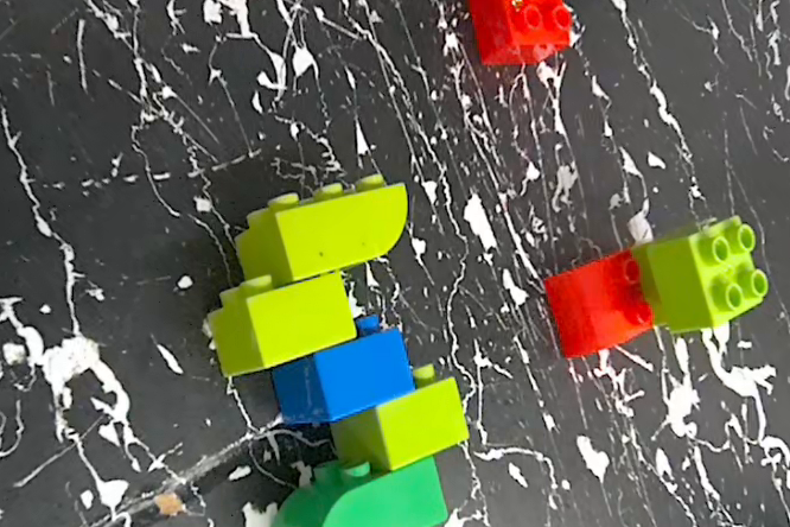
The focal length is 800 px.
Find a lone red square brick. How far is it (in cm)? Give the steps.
Location: (518, 8)
Opposite edges: (473, 21), (566, 3)
Span in pixels = √((566 − 473)² + (21 − 3)²) = 95 px
Physical span ≈ 3.6 cm
Depth = focal length × physical span ÷ span in pixels = 800 × 3.6 ÷ 95 = 30.3 cm
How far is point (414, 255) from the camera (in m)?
0.284
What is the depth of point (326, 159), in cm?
27.0
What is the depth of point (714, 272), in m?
0.278
